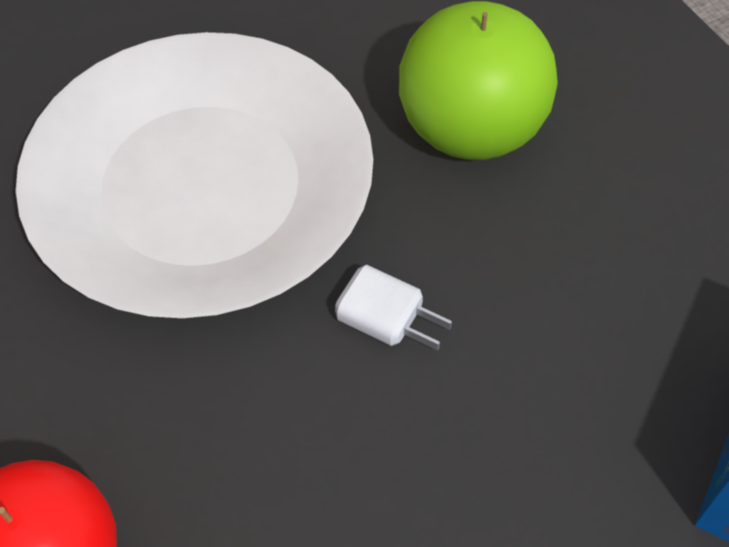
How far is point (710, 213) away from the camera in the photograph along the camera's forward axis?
1.841ft

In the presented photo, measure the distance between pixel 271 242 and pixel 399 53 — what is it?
15.0 centimetres

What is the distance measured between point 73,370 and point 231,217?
0.364ft

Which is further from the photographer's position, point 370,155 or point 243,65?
point 243,65

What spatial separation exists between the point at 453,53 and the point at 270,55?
120 millimetres

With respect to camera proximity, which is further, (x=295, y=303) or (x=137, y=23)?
(x=137, y=23)

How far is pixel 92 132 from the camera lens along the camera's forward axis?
1.904ft

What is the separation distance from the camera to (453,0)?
64.4cm

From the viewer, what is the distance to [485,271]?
0.544 metres

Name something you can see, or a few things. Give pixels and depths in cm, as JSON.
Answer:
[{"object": "plate", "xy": [194, 175], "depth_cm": 57.2}]

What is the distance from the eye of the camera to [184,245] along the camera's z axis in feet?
1.802

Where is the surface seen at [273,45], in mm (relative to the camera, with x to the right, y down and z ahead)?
(-50, -126, 598)

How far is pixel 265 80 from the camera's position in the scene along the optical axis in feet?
1.953

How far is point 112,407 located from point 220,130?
0.167m

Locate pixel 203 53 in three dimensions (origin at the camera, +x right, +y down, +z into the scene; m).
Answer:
(-0.089, -0.123, 0.601)

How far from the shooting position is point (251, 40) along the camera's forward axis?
1.969 feet

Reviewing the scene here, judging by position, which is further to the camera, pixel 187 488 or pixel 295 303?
pixel 295 303

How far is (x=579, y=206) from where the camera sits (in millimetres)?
564
